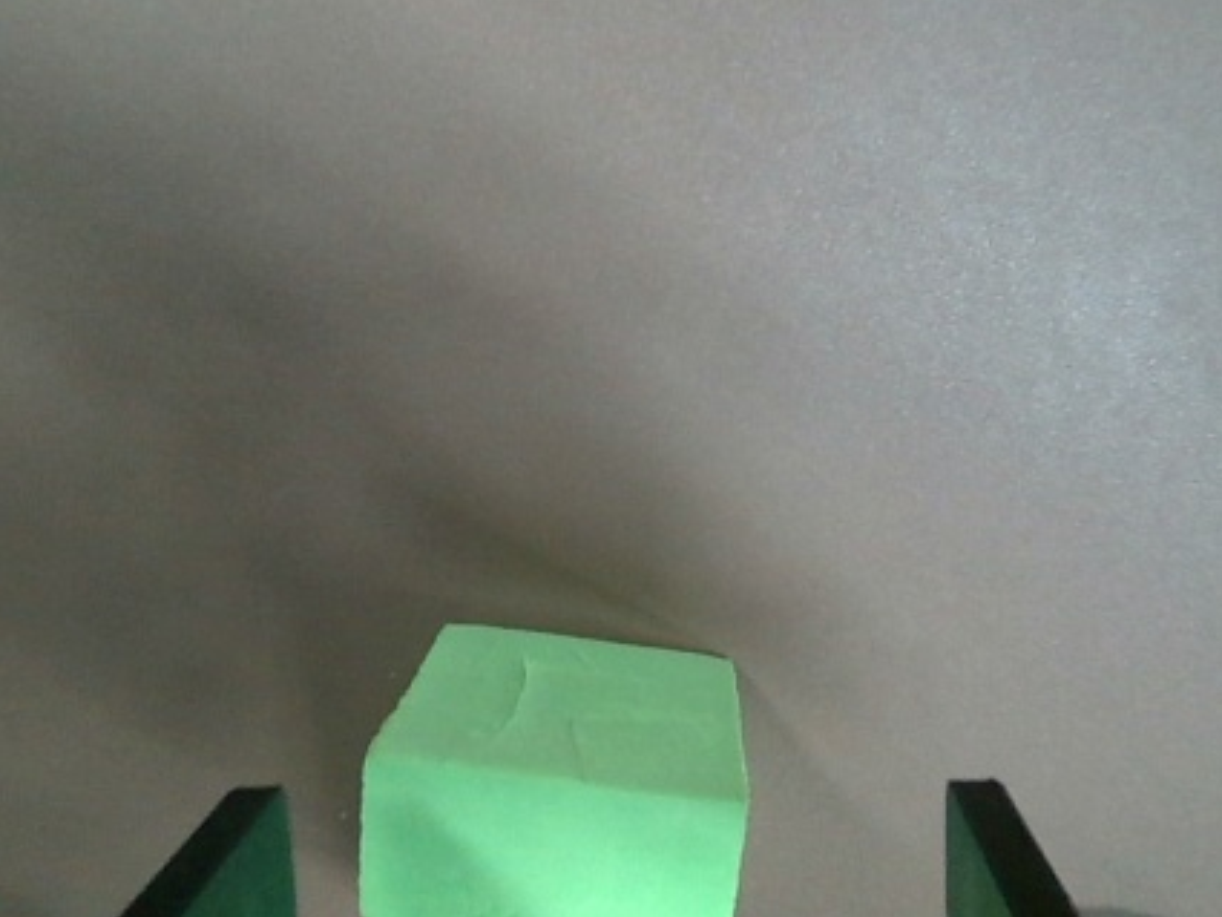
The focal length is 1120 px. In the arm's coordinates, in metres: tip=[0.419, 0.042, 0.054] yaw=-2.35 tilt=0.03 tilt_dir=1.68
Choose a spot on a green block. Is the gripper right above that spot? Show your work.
Green block: at (550, 878)
Where the gripper would land: (627, 752)
Gap right in the image ≈ -0.012 m
Gap up in the image ≈ -0.016 m
Image right, in the arm's axes = (cos(yaw), sin(yaw)) = (cos(-2.35), sin(-2.35)) = (-0.703, -0.711)
Image up, in the arm's axes = (-sin(yaw), cos(yaw)) = (0.711, -0.703)
Move = gap right × image right + gap up × image up = -0.012 × (-0.703, -0.711) + (-0.016) × (0.711, -0.703) = (-0.003, 0.020) m
New position = tip + move = (0.419, 0.042) + (-0.003, 0.020) = (0.416, 0.062) m
Length of the move = √((-0.003)² + 0.020²) = 0.02022 m
Lined up (within 0.02 m)? 0.02022 ≥ 0.02, so no
